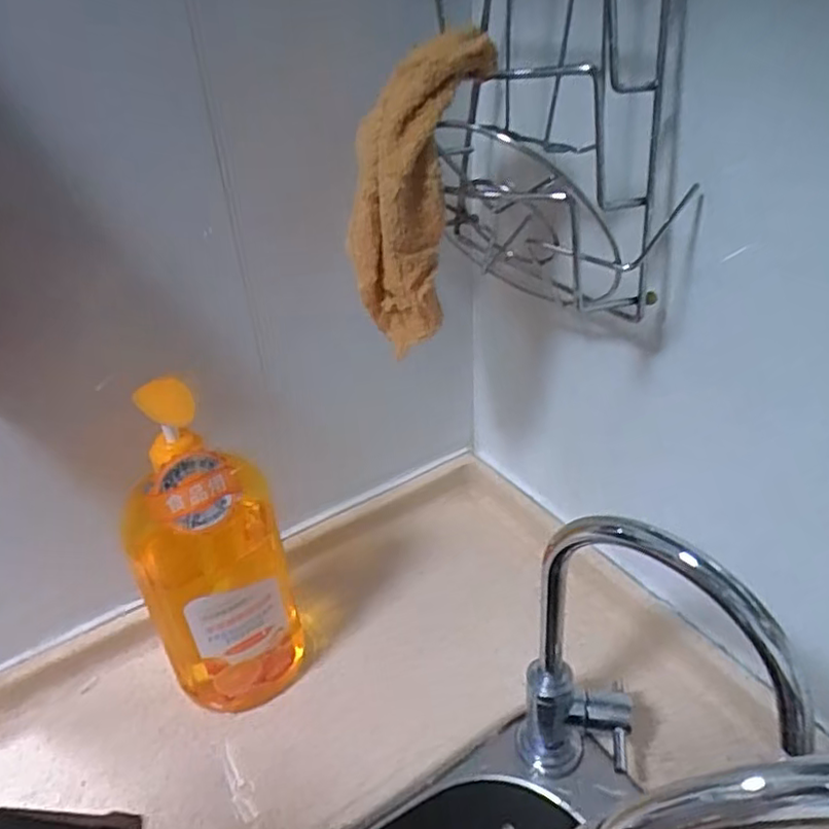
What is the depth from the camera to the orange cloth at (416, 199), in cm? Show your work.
Opposite edges: (467, 27), (399, 355)
Physical span across the view ~ 22.6 cm
Apparent span = sqrt((467 - 399)**2 + (355 - 27)**2) = 335 px
Focal length ~ 670 px
Depth = focal length * physical span / apparent span = 670 * 22.6 / 335 = 45.2 cm
